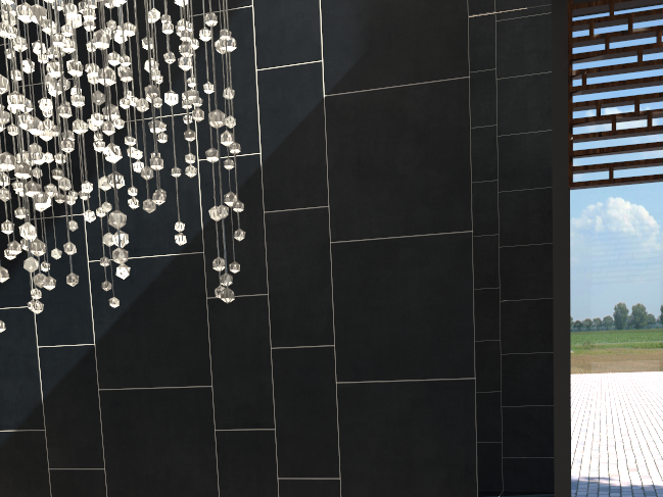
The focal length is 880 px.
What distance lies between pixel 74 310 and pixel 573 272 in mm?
2132

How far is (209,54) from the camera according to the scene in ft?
12.7

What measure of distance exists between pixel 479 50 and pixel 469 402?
1.30m

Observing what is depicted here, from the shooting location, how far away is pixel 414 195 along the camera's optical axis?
3556 millimetres

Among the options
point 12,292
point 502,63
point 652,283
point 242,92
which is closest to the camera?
point 652,283

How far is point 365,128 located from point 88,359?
155 cm

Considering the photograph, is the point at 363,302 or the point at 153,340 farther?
the point at 153,340

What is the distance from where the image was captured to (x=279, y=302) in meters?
3.68

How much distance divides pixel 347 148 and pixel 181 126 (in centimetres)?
72

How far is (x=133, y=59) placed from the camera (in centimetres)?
396

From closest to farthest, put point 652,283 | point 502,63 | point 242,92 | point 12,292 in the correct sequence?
point 652,283 < point 502,63 < point 242,92 < point 12,292

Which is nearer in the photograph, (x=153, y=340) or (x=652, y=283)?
(x=652, y=283)

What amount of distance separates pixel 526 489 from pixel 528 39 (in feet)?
5.43

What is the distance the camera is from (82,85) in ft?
13.2

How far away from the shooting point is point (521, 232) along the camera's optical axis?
3.42 metres

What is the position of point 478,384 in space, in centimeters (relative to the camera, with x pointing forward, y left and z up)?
(341, -57, -52)

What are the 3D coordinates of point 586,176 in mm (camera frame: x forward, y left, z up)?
(3372, -928, 251)

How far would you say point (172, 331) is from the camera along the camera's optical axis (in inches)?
150

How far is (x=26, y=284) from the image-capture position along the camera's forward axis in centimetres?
404

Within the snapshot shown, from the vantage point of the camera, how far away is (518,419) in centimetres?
335

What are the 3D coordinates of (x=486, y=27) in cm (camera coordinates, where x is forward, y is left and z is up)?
(354, -57, 78)

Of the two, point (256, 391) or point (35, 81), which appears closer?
point (256, 391)

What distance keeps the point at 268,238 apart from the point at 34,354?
48.5 inches
